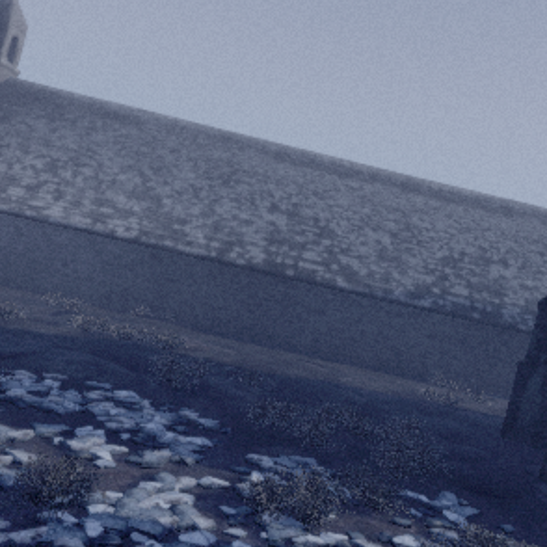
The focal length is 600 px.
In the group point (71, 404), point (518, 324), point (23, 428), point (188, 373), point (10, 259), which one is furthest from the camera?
point (10, 259)

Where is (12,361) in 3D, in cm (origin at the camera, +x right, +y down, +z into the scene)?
(-582, 197, 1479)

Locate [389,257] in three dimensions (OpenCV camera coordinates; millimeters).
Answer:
(5279, -728, 25948)

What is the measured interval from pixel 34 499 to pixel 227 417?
597cm

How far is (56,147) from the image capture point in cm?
2842

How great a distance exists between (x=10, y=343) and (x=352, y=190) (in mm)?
17641

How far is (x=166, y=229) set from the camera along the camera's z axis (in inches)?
1005

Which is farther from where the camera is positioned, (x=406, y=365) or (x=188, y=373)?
(x=406, y=365)

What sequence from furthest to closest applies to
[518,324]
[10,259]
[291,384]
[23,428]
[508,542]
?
[10,259]
[518,324]
[291,384]
[23,428]
[508,542]

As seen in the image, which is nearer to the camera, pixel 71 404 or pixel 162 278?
pixel 71 404

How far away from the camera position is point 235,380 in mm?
17255

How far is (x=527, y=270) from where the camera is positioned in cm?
2626

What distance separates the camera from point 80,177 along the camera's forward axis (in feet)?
89.2

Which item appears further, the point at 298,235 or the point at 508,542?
the point at 298,235

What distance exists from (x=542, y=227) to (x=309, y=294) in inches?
527

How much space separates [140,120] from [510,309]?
20.2m

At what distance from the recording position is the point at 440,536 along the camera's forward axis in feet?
30.7

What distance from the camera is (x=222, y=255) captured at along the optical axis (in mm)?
24801

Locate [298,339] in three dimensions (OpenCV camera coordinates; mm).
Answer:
(1190, 2668, 24684)

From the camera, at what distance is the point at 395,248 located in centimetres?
2646

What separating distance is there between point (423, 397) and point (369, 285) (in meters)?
6.16

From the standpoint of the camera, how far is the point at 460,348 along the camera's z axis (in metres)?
24.1

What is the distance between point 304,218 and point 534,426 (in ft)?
46.4
